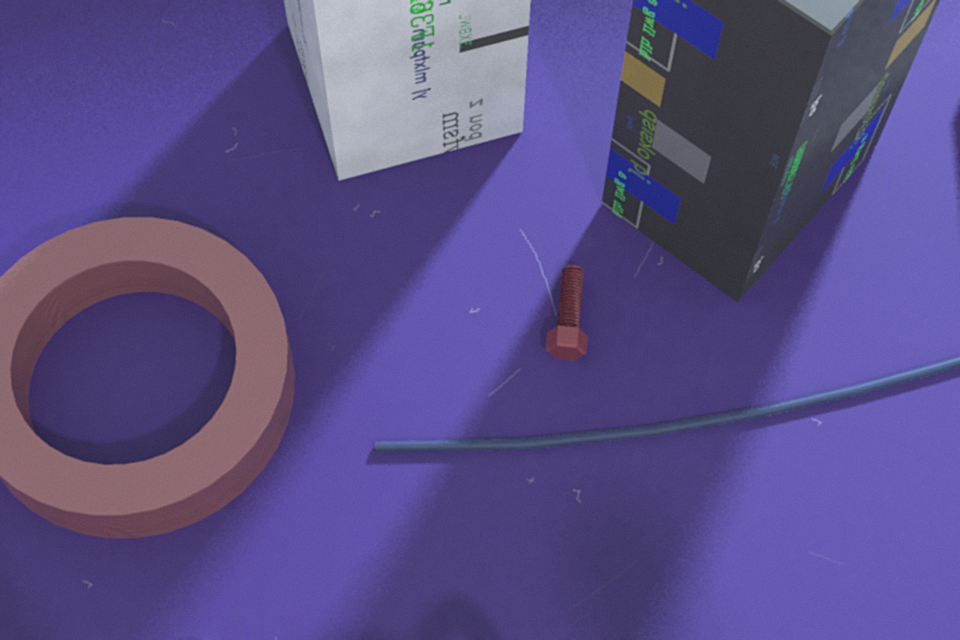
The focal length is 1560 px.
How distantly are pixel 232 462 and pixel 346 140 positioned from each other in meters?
0.127

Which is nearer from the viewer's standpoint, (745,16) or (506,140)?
(745,16)

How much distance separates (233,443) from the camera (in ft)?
1.686

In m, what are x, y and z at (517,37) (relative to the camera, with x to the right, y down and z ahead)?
(0.013, -0.098, 0.540)

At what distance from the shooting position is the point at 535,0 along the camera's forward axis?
623 mm

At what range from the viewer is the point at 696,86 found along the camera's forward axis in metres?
0.482

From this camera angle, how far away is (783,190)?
501 millimetres

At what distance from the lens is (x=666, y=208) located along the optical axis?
1.805ft

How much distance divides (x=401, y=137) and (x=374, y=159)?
0.048ft

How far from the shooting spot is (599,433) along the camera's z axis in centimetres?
53.8

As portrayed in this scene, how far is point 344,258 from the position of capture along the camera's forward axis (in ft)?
1.876

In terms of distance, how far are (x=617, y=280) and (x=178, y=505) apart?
177 mm

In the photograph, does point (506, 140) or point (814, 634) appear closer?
point (814, 634)

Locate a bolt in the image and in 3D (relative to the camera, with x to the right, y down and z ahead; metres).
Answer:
[567,327], at (0.031, 0.003, 0.546)

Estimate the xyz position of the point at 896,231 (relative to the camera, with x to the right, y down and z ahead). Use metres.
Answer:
(0.154, -0.033, 0.579)

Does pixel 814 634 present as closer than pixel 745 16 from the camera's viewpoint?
No

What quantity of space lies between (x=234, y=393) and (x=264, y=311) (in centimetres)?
3.2

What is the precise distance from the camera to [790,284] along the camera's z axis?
1.865ft
